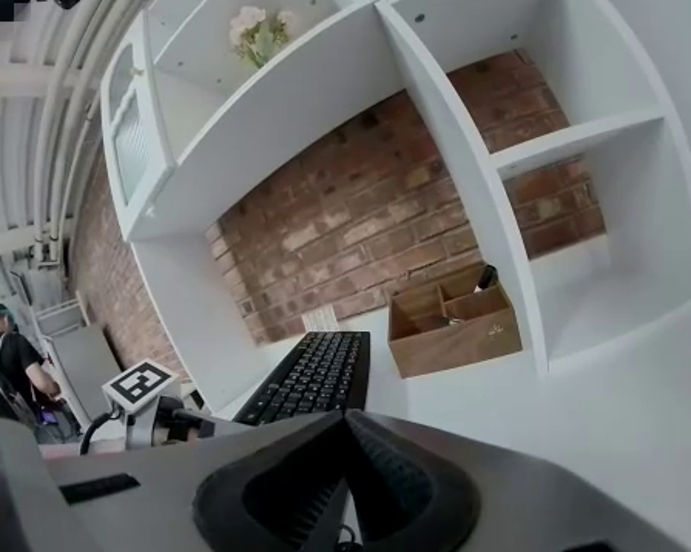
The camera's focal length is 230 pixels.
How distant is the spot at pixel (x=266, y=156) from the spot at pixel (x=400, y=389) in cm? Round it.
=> 54
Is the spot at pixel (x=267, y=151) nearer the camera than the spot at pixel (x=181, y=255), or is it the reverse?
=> spot at pixel (x=267, y=151)
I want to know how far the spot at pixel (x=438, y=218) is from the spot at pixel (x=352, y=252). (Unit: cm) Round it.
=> 23
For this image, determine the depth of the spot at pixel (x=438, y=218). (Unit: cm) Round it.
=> 52
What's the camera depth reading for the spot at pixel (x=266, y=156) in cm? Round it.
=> 49
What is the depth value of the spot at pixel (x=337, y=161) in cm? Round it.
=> 57
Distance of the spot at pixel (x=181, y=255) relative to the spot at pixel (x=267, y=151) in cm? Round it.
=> 39
